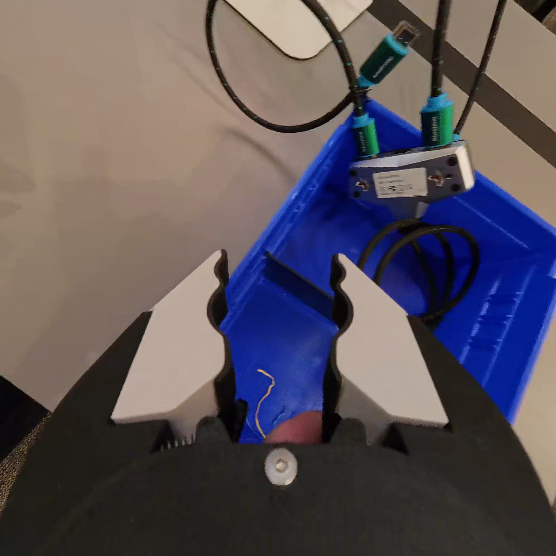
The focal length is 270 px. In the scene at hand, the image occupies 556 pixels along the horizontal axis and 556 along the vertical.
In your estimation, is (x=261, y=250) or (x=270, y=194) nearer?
(x=261, y=250)

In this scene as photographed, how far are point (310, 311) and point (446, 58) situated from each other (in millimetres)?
387

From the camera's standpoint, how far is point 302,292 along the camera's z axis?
0.817ft

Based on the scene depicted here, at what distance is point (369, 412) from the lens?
65mm

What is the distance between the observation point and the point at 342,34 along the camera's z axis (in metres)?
0.343

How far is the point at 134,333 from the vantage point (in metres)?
0.083

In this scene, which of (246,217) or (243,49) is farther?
(243,49)

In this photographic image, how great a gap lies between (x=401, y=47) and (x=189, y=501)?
0.796 feet

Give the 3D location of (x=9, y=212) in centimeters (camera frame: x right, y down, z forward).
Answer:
(-25.2, -6.2, 25.6)

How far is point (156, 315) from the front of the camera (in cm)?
9.0

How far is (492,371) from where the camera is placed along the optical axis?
0.213 meters

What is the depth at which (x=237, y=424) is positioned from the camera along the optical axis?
0.732 feet

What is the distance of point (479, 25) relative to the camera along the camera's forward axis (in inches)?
14.91

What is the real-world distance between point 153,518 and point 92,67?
15.79 inches

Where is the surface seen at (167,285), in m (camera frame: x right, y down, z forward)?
(-0.108, 0.007, 0.266)

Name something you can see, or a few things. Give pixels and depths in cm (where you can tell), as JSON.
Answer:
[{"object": "switch", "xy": [410, 177], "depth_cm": 22.0}, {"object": "rigid green plugs", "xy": [436, 126], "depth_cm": 18.8}, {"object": "springy cables", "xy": [271, 123]}]

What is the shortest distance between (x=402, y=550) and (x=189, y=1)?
1.553ft
